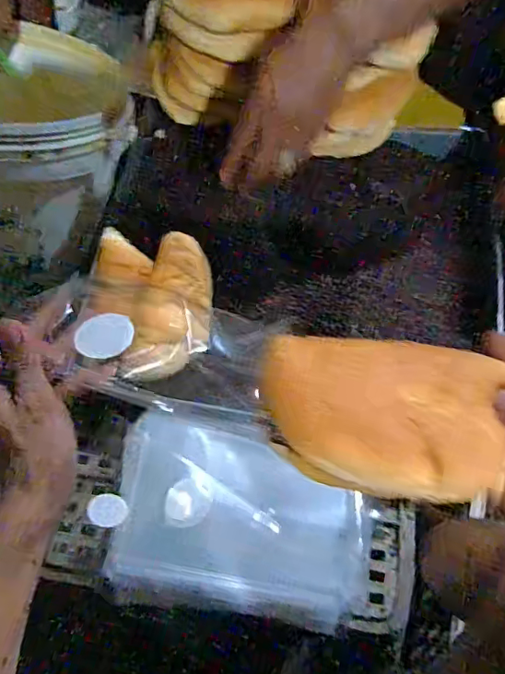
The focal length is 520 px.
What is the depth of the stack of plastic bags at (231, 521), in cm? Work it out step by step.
Opposite edges: (110, 533), (363, 578)
True size: about 24.5 cm
Size in the image = sqrt((363 - 110)^2 + (578 - 533)^2) = 257 px
Depth = focal length * true size / size in the image = 520 * 24.5 / 257 = 49.6 cm
